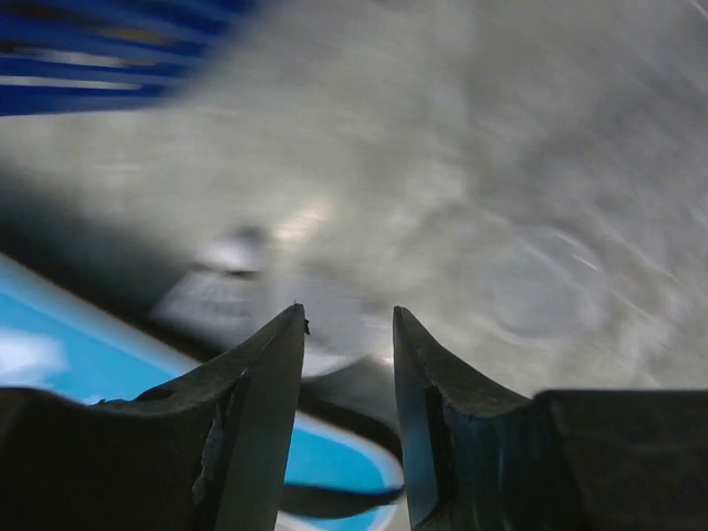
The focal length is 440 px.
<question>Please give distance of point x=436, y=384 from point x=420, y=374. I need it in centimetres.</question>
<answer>0.6 cm</answer>
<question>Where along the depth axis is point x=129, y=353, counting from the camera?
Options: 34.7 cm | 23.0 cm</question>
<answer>23.0 cm</answer>
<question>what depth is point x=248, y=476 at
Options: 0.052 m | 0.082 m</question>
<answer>0.082 m</answer>
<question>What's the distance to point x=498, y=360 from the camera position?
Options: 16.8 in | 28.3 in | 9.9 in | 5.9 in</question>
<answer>9.9 in</answer>
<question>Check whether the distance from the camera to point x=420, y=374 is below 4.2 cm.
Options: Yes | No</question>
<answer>No</answer>
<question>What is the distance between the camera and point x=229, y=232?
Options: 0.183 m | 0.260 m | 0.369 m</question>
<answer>0.260 m</answer>
